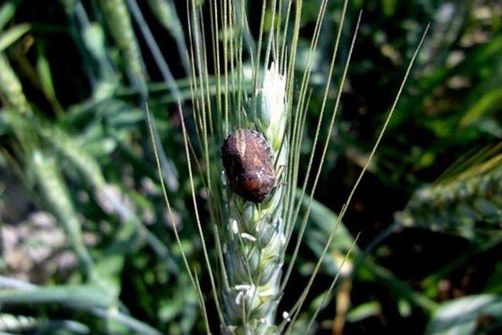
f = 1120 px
How wide is the insect shell at (249, 165) where the fingers would close on it?
0.7 cm
What's the depth of the insect shell at (249, 165) in this frame?
Options: 15.5 cm | 28.1 cm
15.5 cm
how big is the insect shell at (249, 165) lengthwise
1.1 cm
